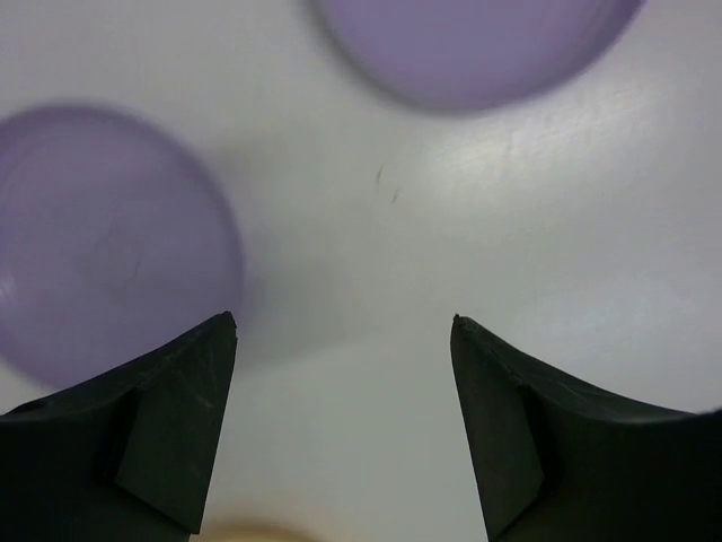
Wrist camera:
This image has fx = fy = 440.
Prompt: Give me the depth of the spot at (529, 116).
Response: 27.8 centimetres

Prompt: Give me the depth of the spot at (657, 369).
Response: 31.4 centimetres

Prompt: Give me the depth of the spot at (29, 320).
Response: 30.6 centimetres

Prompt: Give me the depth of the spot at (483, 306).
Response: 30.6 centimetres

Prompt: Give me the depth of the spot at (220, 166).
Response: 28.9 centimetres

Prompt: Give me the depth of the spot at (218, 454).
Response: 33.6 centimetres

